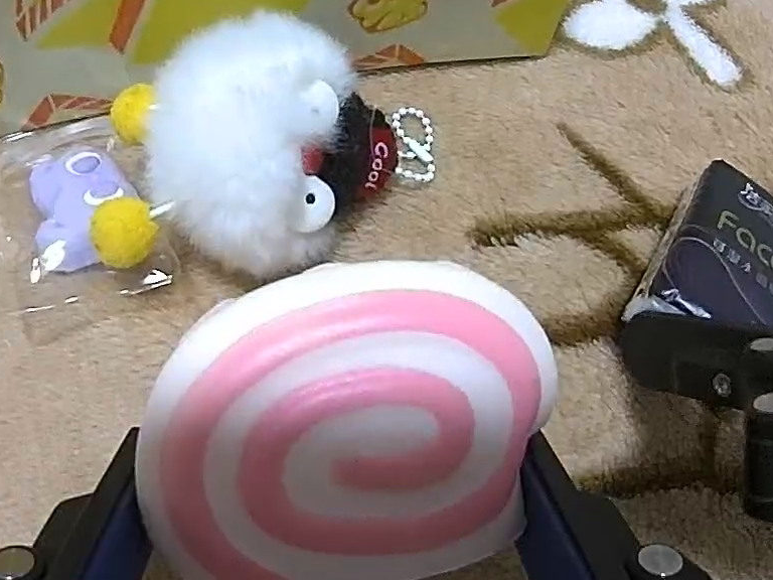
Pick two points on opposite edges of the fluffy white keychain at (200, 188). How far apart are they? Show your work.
Actual span ≈ 7.3 cm
Endpoints: (103, 261), (354, 75)
Span in pixels = √((354 − 103)² + (261 − 75)²) = 312 px
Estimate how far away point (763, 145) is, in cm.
19.0
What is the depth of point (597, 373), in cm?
15.0
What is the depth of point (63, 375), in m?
0.142
